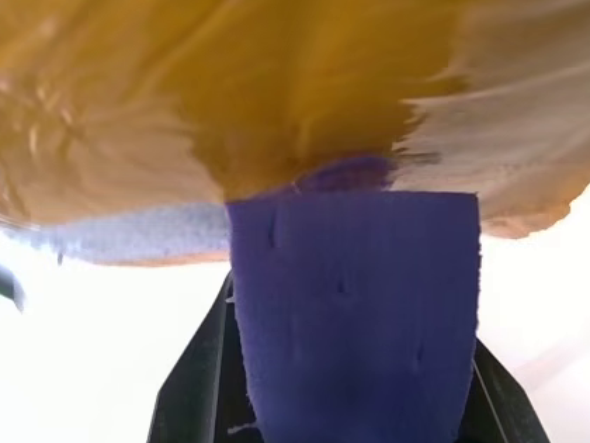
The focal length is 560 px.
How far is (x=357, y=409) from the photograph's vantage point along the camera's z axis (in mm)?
61

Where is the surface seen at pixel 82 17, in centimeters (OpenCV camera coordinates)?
(-1.9, -1.8, 4.9)

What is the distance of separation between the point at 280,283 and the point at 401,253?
13 mm

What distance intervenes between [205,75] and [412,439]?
46 mm

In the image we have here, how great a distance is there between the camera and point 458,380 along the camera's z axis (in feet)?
0.20

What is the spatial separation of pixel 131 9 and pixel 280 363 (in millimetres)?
38

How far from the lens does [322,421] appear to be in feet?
0.20

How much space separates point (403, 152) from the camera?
71 mm

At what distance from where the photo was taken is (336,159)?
0.228 feet

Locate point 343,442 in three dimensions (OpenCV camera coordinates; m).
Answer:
(0.005, 0.025, 0.062)

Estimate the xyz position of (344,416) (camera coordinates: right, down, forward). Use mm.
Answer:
(5, 21, 61)

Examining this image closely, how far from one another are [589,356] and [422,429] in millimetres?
250

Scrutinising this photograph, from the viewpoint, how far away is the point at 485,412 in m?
0.07

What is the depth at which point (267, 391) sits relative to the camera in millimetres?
60

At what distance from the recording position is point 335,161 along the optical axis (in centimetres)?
7.0

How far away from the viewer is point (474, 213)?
2.28 inches

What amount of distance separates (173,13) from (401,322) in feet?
0.12
